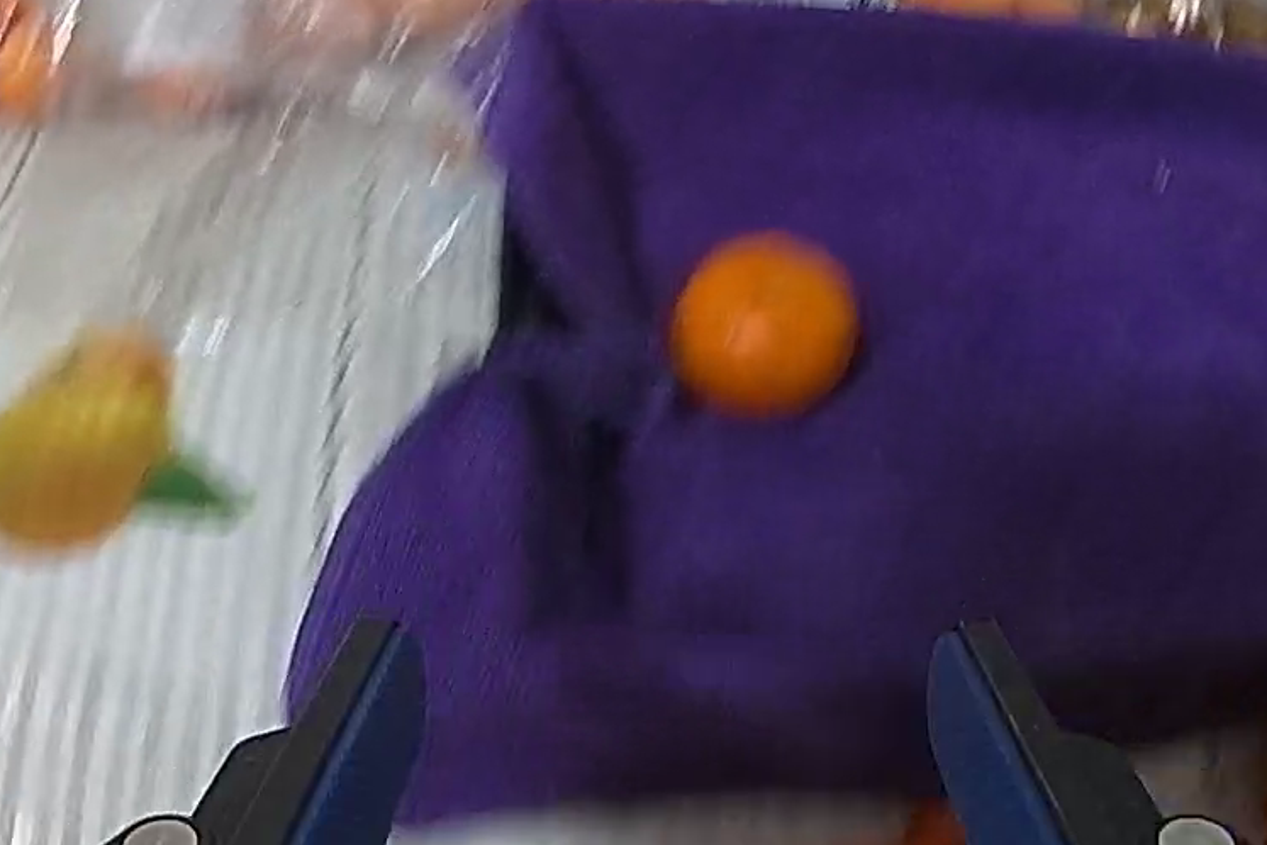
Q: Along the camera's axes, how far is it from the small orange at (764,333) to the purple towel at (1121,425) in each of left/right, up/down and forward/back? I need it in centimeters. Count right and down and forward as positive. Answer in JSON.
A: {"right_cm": 9, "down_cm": 2, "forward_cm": 2}
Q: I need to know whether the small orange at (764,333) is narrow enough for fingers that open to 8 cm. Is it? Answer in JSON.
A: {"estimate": true}
